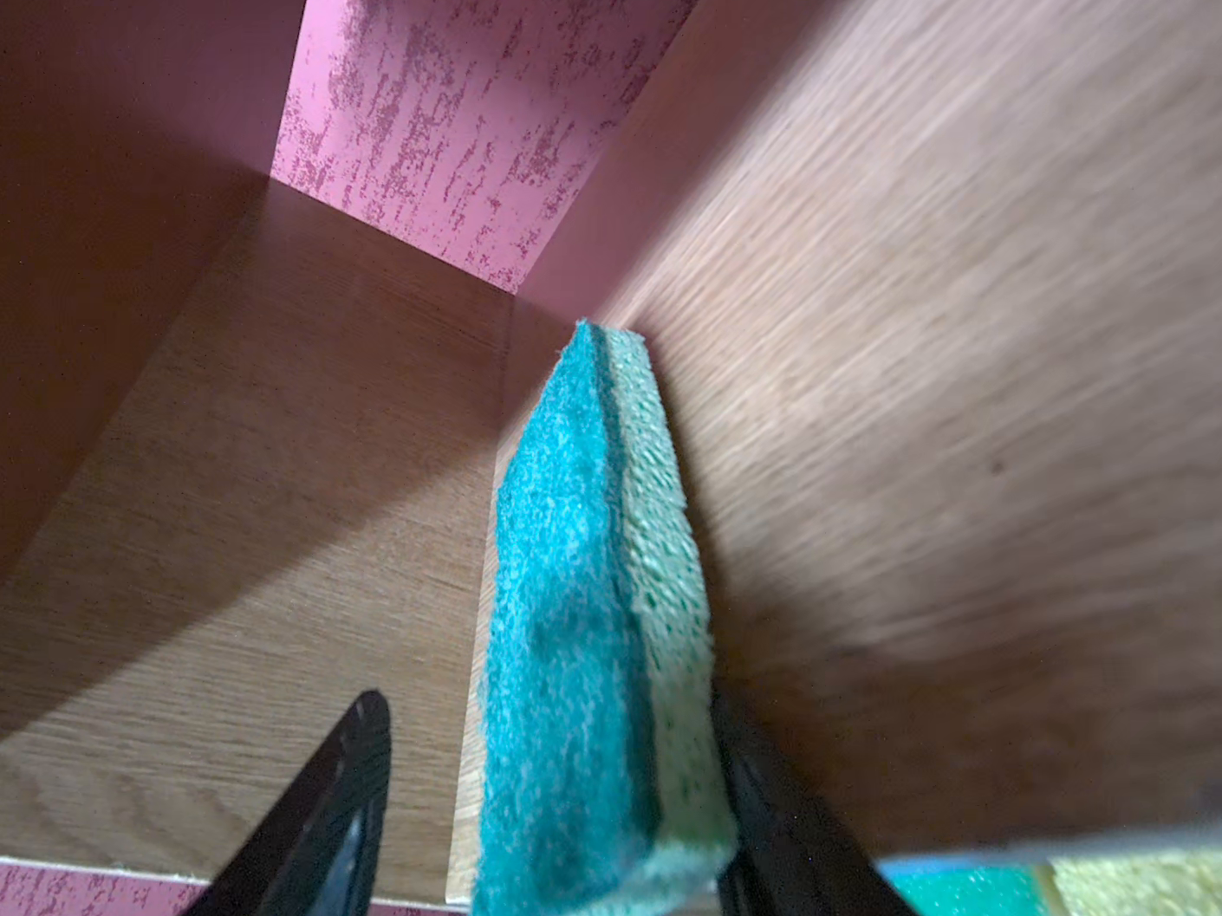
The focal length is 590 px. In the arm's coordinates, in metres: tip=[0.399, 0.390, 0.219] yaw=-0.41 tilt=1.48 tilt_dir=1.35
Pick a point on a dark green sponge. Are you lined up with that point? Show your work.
Dark green sponge: at (572, 601)
Going straight down, the gripper lands at: (593, 735)
Offset right in the image ~ -0.004 m
Offset up in the image ~ 0.026 m
Image right, in the arm's axes = (cos(yaw), sin(yaw)) = (cos(-0.41), sin(-0.41)) = (0.917, -0.399)
Image up, in the arm's axes = (-sin(yaw), cos(yaw)) = (0.399, 0.917)
Move = offset right * image right + offset up * image up = -0.004 * (0.917, -0.399) + 0.026 * (0.399, 0.917) = (0.007, 0.025) m
New position = tip + move = (0.399, 0.390) + (0.007, 0.025) = (0.406, 0.415) m
Distance to move = sqrt(0.007**2 + 0.025**2) = 0.026 m
Lined up (within 0.02 m)? 0.026 >= 0.02, so no
